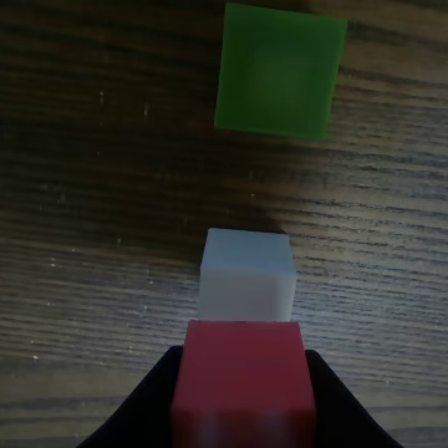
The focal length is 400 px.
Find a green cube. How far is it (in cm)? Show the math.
Position in the image: (284, 44)
Edges: (221, 65), (335, 78)
Size in the image = sqrt((335 - 221)^2 + (78 - 65)^2) = 115 px
True size ≈ 2.5 cm
Depth = focal length * true size / size in the image = 400 * 2.5 / 115 = 8.7 cm
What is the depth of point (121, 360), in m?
0.15
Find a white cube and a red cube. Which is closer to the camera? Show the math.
White cube: at (248, 269), depth ≈ 10.8 cm
Red cube: at (244, 402), depth ≈ 7.2 cm
Compare the depths: 7.2 < 10.8
Closer to the camera: red cube
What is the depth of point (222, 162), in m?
0.12
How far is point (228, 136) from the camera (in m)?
0.12
